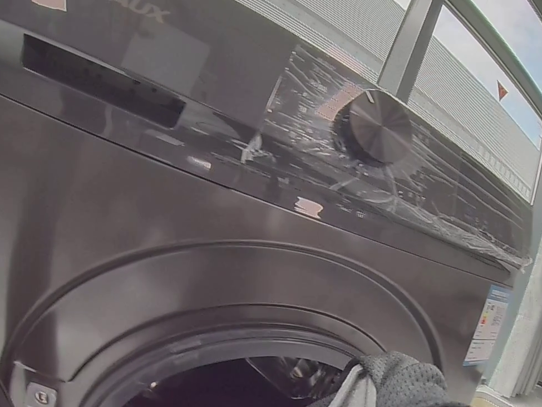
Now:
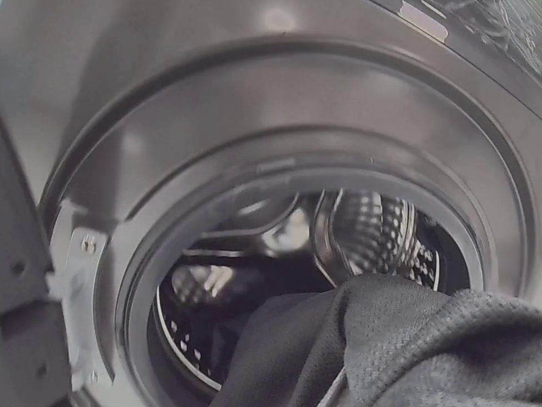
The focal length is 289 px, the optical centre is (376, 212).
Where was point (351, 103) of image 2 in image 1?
[247, 284]
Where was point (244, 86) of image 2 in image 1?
[152, 280]
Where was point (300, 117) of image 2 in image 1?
[203, 301]
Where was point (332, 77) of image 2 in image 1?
[227, 267]
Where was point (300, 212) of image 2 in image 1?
hidden
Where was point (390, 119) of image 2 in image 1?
[283, 292]
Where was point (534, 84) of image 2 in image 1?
[425, 233]
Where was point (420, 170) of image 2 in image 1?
[316, 327]
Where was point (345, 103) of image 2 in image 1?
[241, 285]
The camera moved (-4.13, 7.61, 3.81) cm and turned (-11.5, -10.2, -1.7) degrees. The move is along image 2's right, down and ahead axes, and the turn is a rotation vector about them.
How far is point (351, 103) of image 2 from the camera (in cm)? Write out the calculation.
Match in image 1: (247, 284)
Lens distortion: too large to triangulate
Estimated depth ≈ 17.2 cm
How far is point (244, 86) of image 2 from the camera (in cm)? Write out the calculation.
Match in image 1: (152, 280)
Lens distortion: too large to triangulate
Estimated depth ≈ 14.4 cm
